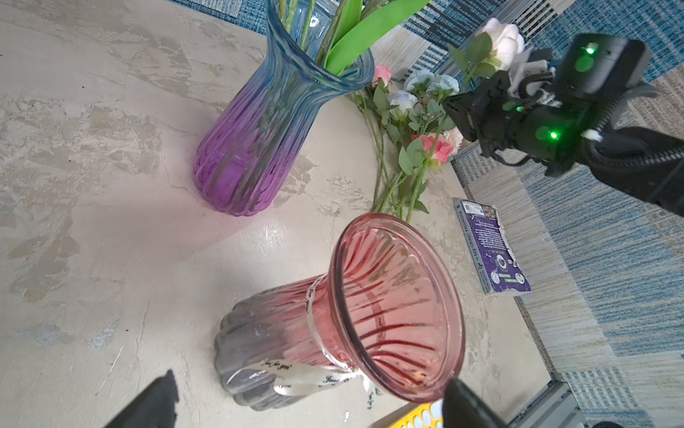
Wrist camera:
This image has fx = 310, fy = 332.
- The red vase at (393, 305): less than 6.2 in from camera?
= nope
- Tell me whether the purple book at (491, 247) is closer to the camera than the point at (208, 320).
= nope
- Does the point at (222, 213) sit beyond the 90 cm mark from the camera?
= nope
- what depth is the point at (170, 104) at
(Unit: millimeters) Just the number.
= 390
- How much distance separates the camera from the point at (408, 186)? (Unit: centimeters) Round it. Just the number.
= 62
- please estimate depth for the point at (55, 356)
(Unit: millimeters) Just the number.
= 226
